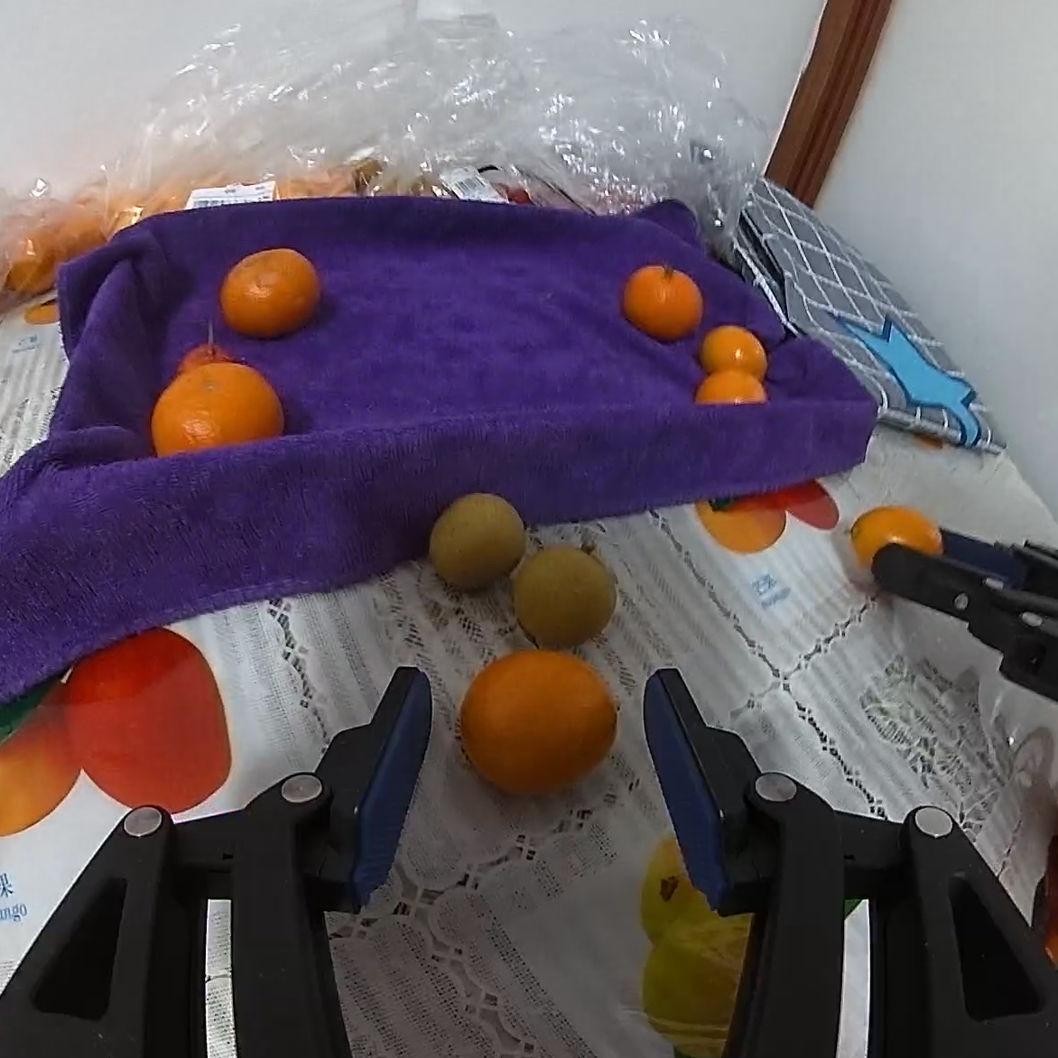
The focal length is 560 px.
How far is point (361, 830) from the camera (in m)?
0.070
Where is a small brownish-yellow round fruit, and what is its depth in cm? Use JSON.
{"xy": [478, 539], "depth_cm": 13.8}
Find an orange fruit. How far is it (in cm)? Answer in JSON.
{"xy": [538, 714], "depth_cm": 10.6}
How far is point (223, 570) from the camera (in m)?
0.122
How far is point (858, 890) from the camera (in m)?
0.061
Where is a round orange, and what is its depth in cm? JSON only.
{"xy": [273, 291], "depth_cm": 18.2}
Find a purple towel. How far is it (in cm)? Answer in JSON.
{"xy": [468, 352], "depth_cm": 22.3}
